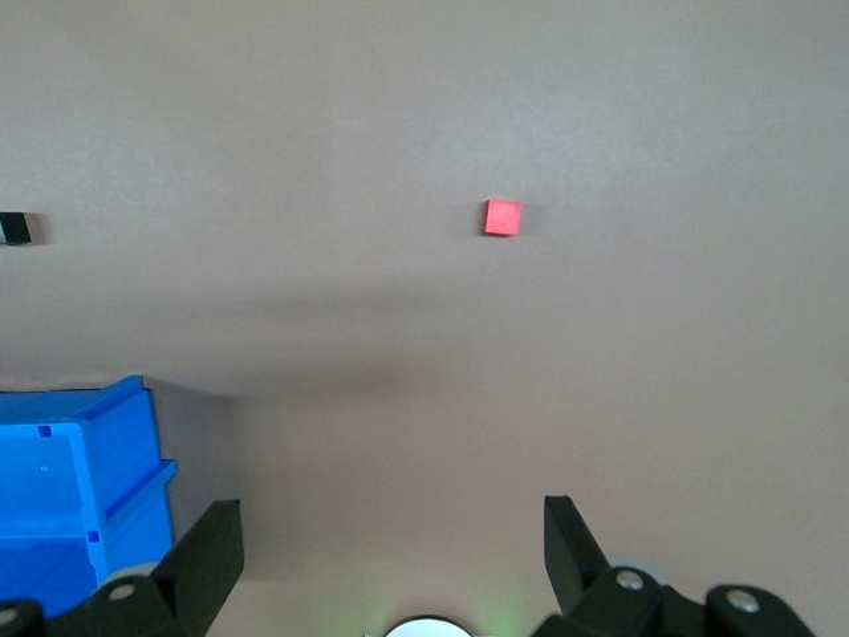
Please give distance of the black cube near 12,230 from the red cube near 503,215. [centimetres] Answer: 56.4 centimetres
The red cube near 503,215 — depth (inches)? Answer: 21.8 inches
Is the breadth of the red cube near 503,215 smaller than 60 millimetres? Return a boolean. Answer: True
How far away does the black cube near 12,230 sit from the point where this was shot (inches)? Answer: 23.2 inches
